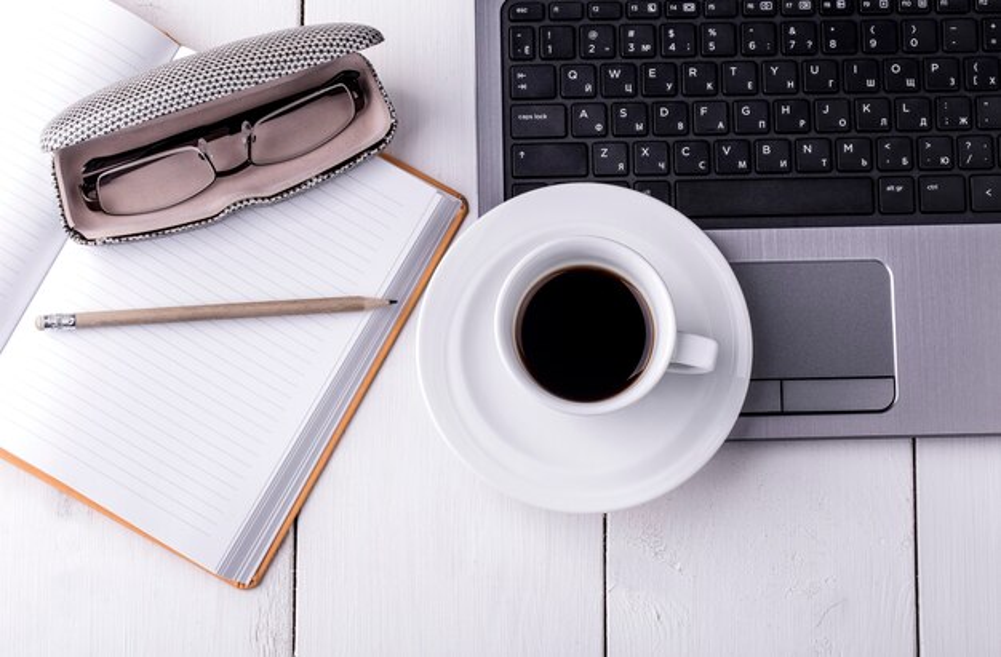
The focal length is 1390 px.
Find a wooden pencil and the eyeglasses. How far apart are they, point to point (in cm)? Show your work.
Wooden pencil: pixel (208, 312), depth: about 66.4 cm
Eyeglasses: pixel (221, 151), depth: about 67.1 cm
Gap in the image plane: about 7.8 cm
Depth gap = 67.1 - 66.4 = 0.7 cm
Straight-line distance = sqrt(gap in the image plane^2 + depth gap^2) = sqrt(7.8^2 + 0.7^2) = 7.8 cm
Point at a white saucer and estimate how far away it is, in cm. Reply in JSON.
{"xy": [542, 430], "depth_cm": 64.0}
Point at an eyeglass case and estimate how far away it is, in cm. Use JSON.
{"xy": [208, 104], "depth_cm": 66.2}
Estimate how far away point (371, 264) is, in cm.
67.2
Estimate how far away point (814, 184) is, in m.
0.657
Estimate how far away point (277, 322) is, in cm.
66.9
